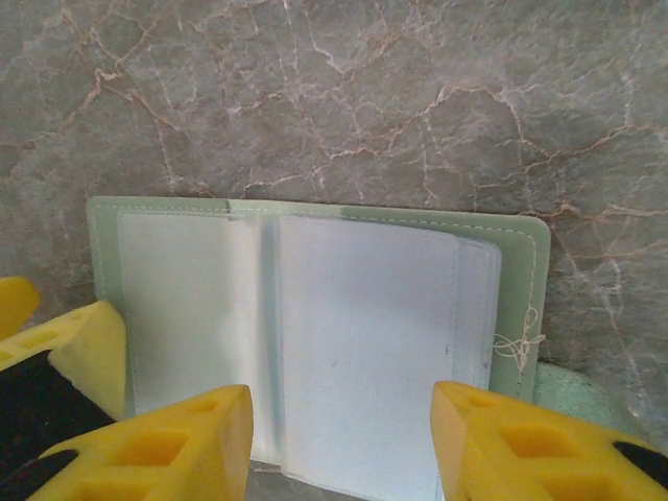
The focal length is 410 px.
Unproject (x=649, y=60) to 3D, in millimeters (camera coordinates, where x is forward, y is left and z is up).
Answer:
(92, -71, 43)

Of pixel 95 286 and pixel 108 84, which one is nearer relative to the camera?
pixel 108 84

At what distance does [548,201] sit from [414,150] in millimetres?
38

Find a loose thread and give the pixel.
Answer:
(517, 344)

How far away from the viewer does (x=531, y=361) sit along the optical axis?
11.6cm

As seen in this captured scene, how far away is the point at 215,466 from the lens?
0.228 ft

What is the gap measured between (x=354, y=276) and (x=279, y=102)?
61 millimetres

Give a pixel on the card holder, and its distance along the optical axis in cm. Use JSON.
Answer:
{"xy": [188, 303], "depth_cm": 15.7}

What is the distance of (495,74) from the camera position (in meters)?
0.10

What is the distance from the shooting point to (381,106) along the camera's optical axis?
0.12m

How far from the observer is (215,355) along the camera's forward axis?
158mm

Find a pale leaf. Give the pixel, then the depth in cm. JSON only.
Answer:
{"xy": [365, 334], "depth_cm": 13.2}

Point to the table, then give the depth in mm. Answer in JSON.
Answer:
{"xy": [418, 94], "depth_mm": 114}

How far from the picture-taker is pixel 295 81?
0.419 feet

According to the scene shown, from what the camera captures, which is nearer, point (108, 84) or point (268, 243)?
point (268, 243)

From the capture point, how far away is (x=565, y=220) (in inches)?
4.14

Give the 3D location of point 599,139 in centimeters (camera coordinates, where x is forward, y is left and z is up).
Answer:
(9.9, -6.4, 2.6)

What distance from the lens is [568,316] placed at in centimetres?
10.9

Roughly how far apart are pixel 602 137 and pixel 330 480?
142mm

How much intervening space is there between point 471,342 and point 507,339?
1.0 centimetres
